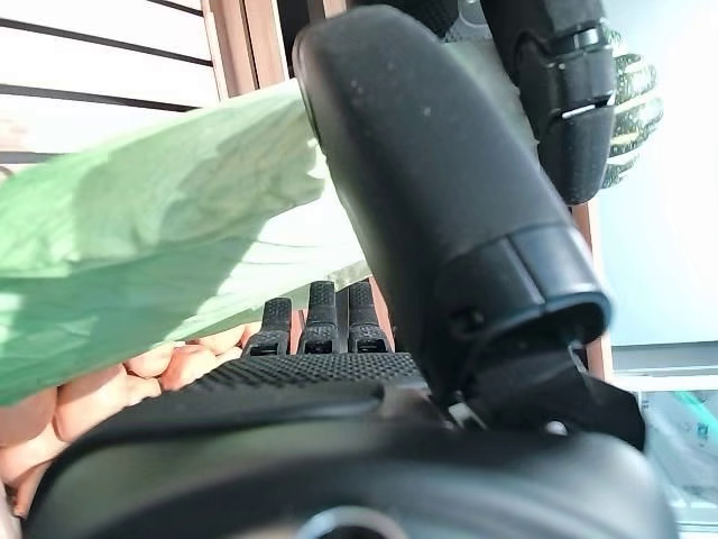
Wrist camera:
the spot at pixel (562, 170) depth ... 137 millimeters.
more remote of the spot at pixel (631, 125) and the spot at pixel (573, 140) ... The spot at pixel (631, 125).
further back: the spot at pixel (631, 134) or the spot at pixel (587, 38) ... The spot at pixel (631, 134).
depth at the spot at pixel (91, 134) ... 392 millimeters.
